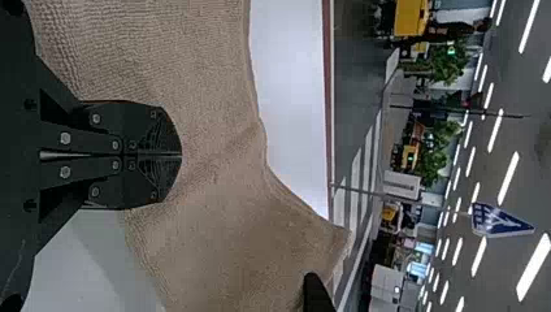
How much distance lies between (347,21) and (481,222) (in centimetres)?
260.8

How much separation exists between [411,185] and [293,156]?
7942mm

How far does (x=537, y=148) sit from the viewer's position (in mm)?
4737

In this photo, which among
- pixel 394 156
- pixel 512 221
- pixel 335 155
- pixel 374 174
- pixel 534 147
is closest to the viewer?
pixel 512 221

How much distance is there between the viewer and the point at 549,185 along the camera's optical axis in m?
4.11

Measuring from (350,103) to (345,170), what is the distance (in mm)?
1025

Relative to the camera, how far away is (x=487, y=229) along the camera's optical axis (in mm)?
2681

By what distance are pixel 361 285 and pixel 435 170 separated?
4.86 m

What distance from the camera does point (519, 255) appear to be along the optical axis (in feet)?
15.01

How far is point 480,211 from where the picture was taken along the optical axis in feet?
9.50

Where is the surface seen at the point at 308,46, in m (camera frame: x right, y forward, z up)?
(0.050, 0.429, 0.166)

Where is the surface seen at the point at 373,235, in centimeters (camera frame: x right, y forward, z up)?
(299.5, 858.2, -248.2)

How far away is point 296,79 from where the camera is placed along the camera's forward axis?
413 mm

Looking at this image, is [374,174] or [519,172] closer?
[519,172]

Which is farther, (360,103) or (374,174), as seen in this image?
(374,174)

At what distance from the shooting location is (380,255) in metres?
8.95

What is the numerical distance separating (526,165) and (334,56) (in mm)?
4520

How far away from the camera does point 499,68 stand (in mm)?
8449

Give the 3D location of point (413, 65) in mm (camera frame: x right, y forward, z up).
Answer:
(3878, 7846, 2504)

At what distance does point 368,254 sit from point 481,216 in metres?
5.87

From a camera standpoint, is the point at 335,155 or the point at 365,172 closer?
the point at 335,155

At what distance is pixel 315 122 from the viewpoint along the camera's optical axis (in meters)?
0.50

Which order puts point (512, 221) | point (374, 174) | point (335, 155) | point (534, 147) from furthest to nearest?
point (374, 174), point (534, 147), point (335, 155), point (512, 221)
